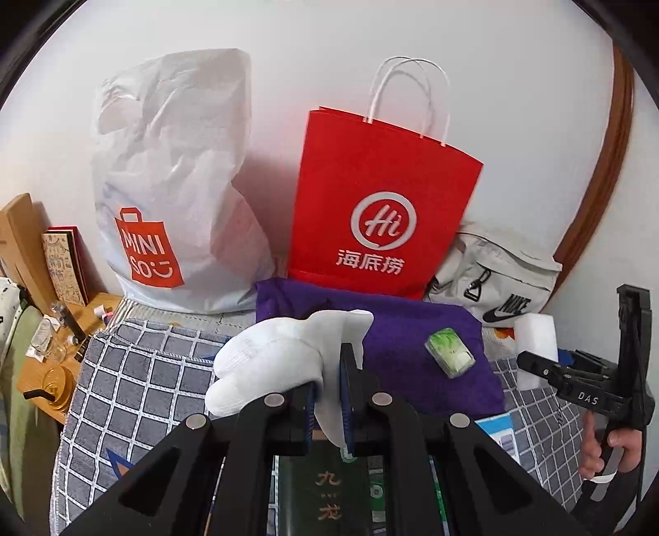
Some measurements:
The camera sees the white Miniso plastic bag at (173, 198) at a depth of 18.8 cm.
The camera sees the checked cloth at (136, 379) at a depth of 23.4 cm.
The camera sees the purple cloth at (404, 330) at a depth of 38.3 cm.
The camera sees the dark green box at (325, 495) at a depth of 15.6 cm.
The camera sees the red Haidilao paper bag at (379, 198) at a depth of 28.5 cm.
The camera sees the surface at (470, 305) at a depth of 39.7 cm.
